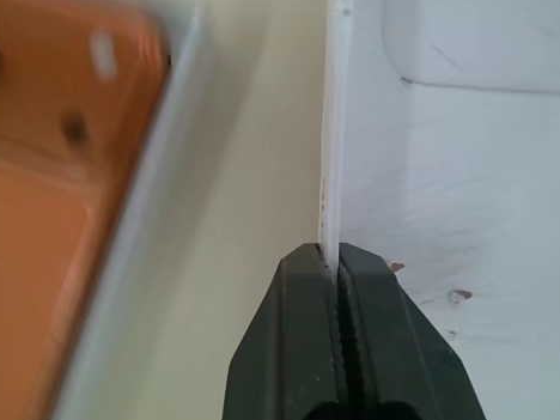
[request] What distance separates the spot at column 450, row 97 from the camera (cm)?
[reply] 11.2 cm.
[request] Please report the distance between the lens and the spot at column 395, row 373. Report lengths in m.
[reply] 0.061 m.
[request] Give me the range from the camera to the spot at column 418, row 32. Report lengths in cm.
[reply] 11.4 cm.
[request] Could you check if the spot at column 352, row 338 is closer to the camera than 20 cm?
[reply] Yes.
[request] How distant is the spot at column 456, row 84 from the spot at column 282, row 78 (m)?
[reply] 0.044 m.
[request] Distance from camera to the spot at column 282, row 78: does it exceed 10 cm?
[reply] Yes.
